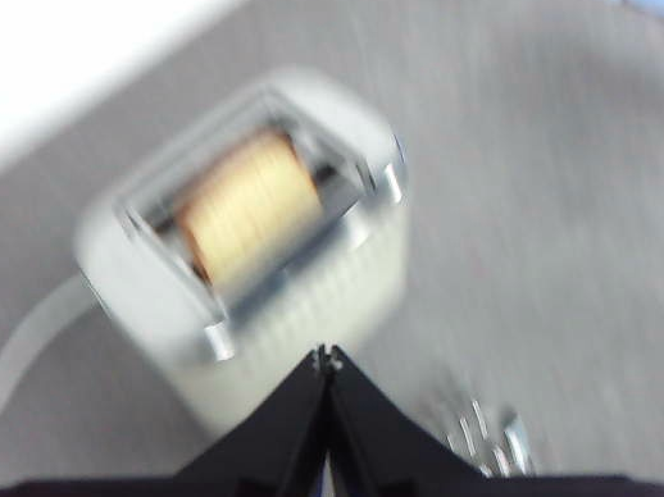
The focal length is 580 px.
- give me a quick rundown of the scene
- Blurry wrist-cam view of a white toaster with a pale yellow, brown-edged piece in its slot, sitting on a grey surface. A white cord-like strip runs off to the left, and some shiny metallic items are at the lower right. The dark gripper is at the bottom edge.
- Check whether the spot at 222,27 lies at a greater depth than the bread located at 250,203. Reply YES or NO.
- YES
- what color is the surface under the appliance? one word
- Grey
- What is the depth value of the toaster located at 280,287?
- about 41.0 centimetres
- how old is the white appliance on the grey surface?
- Can't tell its age from the photo.
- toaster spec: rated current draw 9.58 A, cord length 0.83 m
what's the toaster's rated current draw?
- Its rated current draw is 9.58 A.
